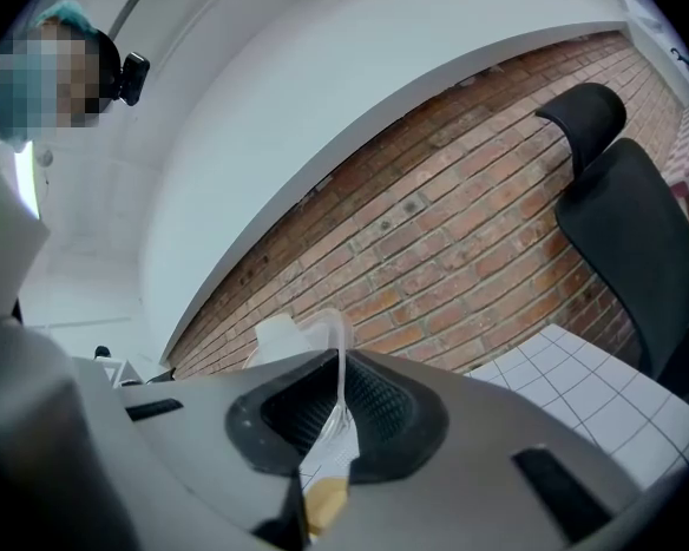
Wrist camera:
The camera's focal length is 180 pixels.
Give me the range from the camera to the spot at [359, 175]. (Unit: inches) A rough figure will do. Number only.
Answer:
20
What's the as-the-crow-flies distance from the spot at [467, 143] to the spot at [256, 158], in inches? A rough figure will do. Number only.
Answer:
26
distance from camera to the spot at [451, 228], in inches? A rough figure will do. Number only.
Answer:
16
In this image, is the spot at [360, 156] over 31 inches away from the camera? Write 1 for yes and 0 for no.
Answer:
0
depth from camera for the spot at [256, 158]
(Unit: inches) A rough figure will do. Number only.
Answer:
20
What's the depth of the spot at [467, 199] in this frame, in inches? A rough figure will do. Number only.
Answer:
15
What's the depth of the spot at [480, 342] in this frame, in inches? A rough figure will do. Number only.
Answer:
15
